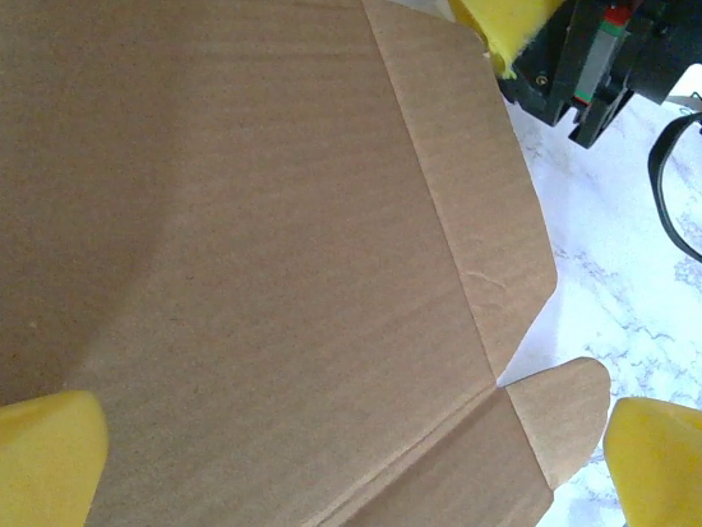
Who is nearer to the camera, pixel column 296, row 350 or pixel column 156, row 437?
pixel column 156, row 437
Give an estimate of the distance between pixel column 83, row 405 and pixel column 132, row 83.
7.9 cm
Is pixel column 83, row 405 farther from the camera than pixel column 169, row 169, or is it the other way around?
pixel column 169, row 169
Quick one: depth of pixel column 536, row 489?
19.6 cm
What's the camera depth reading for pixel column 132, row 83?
12.4 cm
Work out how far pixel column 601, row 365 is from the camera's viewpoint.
24.6 cm
